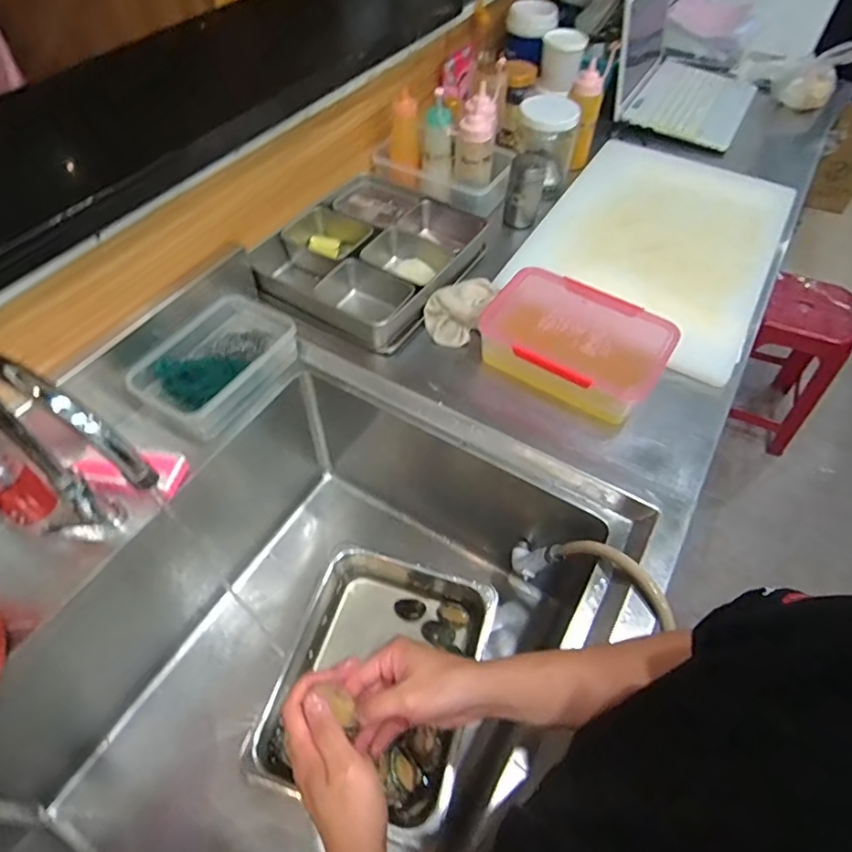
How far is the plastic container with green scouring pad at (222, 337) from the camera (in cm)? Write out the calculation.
Edge pixels: (163, 420), (284, 314)
True size ≈ 23.8 cm
Size in the image = sqrt((284 - 163)^2 + (420 - 314)^2) = 161 px
Focal length ≈ 550 px
Depth = focal length * true size / size in the image = 550 * 23.8 / 161 = 81.3 cm
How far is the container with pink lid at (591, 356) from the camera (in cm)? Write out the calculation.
Edge pixels: (491, 299), (658, 379)
True size ≈ 27.2 cm
Size in the image = sqrt((658 - 491)^2 + (379 - 299)^2) = 185 px
Depth = focal length * true size / size in the image = 550 * 27.2 / 185 = 80.9 cm
